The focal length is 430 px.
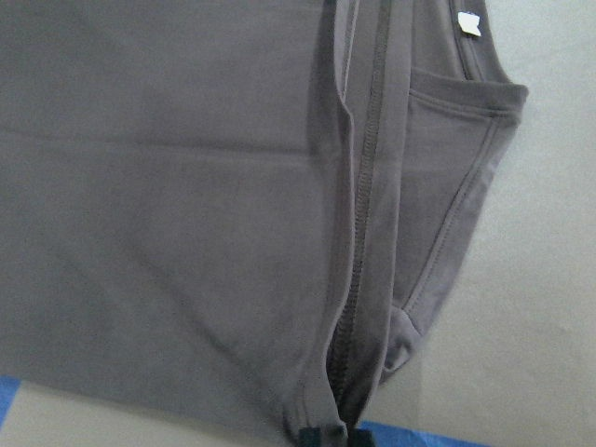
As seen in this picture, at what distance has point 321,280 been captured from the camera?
0.198 m

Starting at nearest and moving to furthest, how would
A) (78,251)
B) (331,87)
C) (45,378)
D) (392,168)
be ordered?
(45,378) < (78,251) < (392,168) < (331,87)

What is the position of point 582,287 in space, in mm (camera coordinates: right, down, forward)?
(131, 30, 198)

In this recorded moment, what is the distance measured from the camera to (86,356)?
185mm

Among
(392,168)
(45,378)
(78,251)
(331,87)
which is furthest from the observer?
(331,87)

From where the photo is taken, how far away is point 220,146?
231mm

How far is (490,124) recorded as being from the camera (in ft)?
0.778

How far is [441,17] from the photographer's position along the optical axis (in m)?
0.274

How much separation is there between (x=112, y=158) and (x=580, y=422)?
24.8 cm

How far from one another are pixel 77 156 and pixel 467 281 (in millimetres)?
207

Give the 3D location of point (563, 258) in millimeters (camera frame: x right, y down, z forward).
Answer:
(126, 17, 205)

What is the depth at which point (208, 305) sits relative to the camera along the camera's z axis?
19.4cm

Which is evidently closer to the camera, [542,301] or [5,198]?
[542,301]

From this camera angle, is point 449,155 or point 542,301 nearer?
point 542,301

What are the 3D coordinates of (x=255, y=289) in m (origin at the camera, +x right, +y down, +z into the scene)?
(-0.020, 0.031, 0.197)

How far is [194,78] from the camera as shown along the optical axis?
0.826 ft

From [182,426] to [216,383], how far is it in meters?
0.021

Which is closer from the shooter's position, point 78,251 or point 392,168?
point 78,251

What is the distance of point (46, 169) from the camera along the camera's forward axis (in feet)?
0.734

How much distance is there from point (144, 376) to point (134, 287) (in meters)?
0.040

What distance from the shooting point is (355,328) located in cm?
18.7

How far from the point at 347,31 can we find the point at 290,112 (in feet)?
0.239

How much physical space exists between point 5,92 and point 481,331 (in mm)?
284
